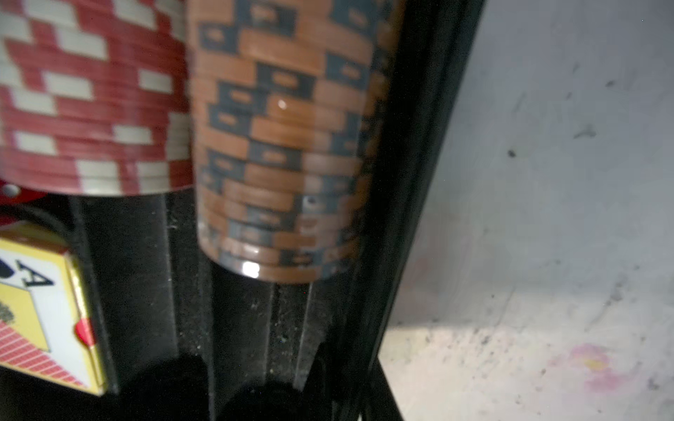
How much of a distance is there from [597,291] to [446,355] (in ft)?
0.199

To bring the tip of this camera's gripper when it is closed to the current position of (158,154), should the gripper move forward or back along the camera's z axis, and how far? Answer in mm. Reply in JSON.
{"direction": "back", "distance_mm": 35}

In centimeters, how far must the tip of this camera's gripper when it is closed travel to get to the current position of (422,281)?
3.9

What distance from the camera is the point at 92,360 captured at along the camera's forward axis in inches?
4.12

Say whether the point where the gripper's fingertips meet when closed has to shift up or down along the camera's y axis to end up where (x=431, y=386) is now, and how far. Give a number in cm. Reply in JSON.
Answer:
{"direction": "down", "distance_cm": 2.6}

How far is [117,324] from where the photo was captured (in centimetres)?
9.9

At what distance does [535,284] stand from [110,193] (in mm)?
138

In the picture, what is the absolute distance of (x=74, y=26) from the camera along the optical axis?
4.5cm

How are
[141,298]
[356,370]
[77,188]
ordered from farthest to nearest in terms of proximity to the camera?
[141,298], [356,370], [77,188]

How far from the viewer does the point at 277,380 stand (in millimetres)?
119

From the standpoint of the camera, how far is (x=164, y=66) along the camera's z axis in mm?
55

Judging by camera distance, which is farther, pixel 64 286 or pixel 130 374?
pixel 130 374

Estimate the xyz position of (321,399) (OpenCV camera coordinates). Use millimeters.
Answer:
(-4, 49, 66)

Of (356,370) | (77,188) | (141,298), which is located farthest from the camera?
(141,298)

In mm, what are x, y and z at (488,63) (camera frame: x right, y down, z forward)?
(45, -41, 69)

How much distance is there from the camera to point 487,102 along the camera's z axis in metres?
0.073

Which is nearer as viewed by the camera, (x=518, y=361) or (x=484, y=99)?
(x=484, y=99)

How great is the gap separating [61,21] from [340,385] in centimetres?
11.2

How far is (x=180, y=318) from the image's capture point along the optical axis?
10.9cm

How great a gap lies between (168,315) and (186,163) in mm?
79

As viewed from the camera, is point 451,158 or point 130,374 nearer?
point 451,158

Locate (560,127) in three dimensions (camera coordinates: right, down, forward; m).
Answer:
(0.069, -0.025, 0.073)

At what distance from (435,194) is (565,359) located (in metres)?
0.090

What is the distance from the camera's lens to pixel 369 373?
0.242 feet

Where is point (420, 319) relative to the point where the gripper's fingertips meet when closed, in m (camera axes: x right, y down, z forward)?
(0.031, -0.009, 0.006)

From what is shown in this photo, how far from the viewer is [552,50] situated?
0.067 m

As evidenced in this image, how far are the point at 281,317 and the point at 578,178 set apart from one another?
0.392 ft
